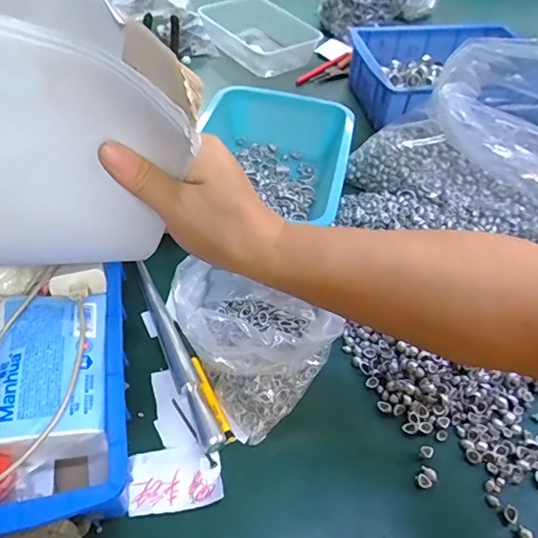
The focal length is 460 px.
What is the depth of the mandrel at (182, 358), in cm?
45.2
